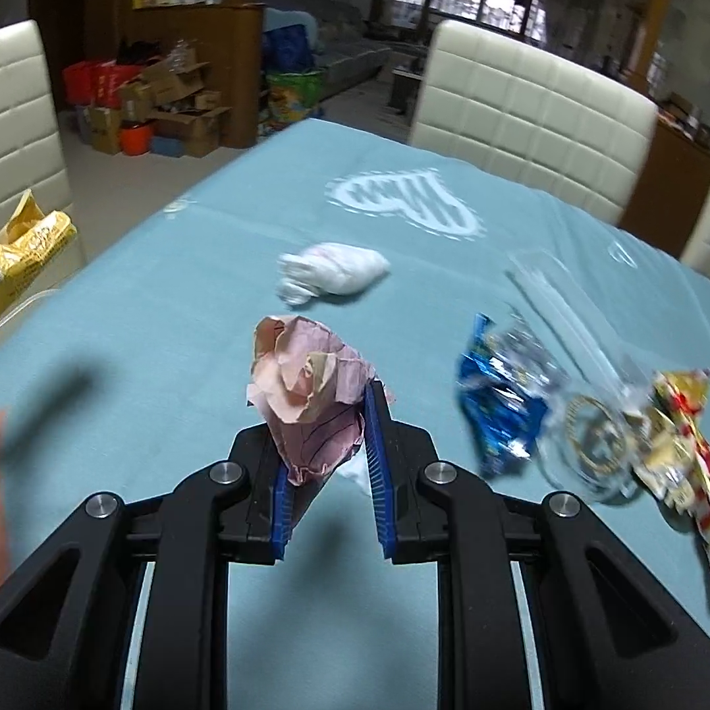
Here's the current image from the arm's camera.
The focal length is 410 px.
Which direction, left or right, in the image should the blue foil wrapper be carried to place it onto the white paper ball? Left.
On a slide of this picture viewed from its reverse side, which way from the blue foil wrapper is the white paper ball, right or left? Right.
